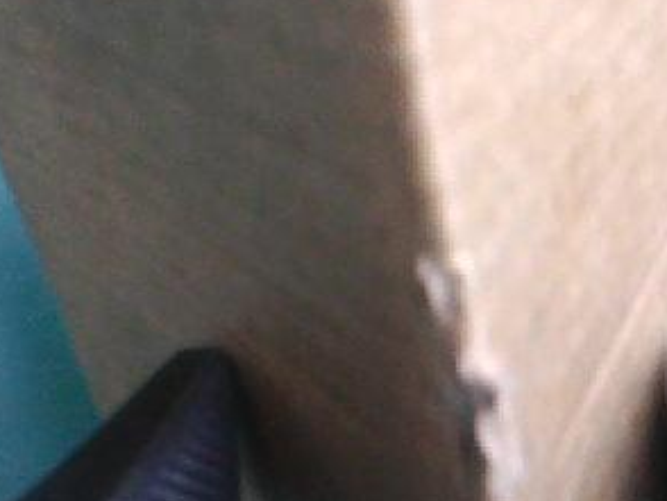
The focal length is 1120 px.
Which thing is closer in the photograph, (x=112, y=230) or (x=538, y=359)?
(x=538, y=359)

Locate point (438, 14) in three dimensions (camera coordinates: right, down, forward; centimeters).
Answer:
(0.7, -1.6, 7.3)

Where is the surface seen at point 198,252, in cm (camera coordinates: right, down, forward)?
(-1.3, 0.0, 11.3)

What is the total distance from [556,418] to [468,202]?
0.027 meters

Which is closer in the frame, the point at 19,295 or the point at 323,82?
the point at 323,82

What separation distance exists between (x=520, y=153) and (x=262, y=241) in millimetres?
26

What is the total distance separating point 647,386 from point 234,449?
4.3cm

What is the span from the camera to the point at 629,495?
11.7 cm

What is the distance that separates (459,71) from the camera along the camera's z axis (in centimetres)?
7.6

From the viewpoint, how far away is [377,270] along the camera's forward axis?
86 millimetres

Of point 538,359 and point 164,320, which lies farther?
point 164,320

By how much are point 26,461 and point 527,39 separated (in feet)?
0.851

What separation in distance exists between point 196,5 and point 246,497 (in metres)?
0.070

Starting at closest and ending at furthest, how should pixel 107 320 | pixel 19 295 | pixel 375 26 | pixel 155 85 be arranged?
pixel 375 26 → pixel 155 85 → pixel 107 320 → pixel 19 295

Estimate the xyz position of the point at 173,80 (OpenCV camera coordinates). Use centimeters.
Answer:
(-1.4, -1.5, 9.9)

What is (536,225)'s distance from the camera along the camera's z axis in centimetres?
8.9

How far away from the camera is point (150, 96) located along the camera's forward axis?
0.104m

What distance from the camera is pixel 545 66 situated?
3.42 inches

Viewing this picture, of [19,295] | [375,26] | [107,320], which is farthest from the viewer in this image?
[19,295]

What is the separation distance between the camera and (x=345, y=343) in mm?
96

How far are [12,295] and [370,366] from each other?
238mm

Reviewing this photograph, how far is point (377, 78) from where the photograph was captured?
7.4cm

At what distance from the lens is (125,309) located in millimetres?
141
